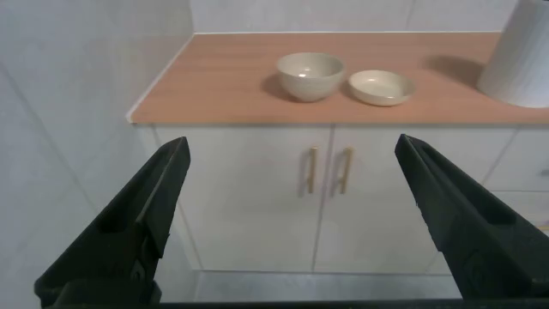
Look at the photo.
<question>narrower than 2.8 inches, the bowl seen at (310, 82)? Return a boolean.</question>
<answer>false</answer>
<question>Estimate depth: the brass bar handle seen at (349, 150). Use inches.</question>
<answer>24.0 inches</answer>
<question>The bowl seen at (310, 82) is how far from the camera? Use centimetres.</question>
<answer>54.0 centimetres</answer>
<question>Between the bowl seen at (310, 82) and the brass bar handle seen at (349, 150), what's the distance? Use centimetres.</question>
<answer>17.5 centimetres</answer>
